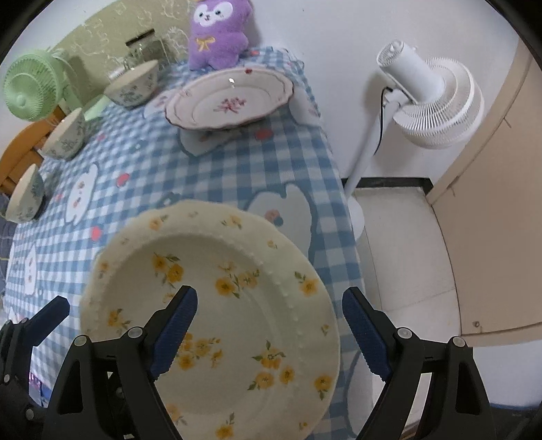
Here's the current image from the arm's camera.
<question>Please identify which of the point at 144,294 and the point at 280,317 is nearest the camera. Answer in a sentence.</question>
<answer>The point at 280,317 is the nearer one.</answer>
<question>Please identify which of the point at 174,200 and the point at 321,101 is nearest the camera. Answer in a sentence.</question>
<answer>The point at 174,200 is the nearer one.</answer>
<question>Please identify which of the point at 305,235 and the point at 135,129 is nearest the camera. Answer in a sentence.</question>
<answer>The point at 305,235 is the nearer one.</answer>
